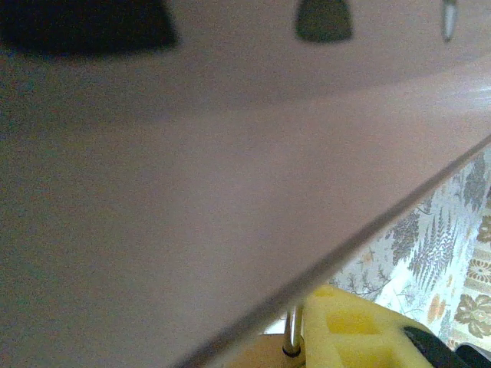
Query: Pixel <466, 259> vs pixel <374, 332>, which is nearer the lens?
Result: Pixel <374, 332>.
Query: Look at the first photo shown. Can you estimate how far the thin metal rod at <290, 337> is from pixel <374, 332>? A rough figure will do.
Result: ~2 cm.
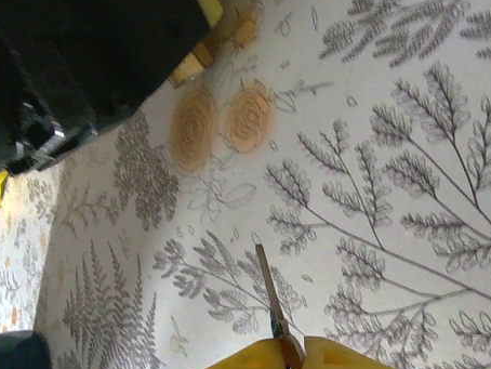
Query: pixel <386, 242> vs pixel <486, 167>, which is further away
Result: Pixel <386, 242>.
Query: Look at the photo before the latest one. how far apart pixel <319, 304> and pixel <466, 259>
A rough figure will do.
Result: ~50 cm.
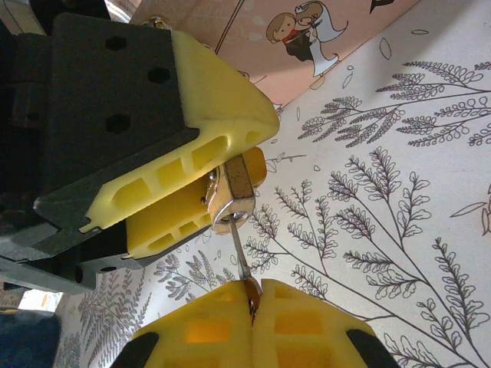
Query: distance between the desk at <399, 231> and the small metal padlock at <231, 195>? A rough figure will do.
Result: ~6 cm.
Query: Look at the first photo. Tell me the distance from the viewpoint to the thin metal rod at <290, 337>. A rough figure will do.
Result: ~7 cm.
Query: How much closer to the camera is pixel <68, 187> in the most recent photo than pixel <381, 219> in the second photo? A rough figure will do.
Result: 6 cm.
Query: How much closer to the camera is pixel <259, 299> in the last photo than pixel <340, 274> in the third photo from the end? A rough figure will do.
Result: 12 cm.
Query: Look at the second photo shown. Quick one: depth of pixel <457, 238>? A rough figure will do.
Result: ~10 cm.
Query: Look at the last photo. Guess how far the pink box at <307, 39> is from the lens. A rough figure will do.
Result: ~13 cm.
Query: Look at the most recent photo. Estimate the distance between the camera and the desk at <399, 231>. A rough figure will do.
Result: ~10 cm.
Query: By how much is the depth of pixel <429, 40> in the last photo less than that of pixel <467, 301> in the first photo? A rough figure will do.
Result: 38 cm.
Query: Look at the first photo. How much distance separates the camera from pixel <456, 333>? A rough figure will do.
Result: ~50 cm.
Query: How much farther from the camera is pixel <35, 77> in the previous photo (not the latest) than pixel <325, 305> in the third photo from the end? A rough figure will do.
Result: 4 cm.
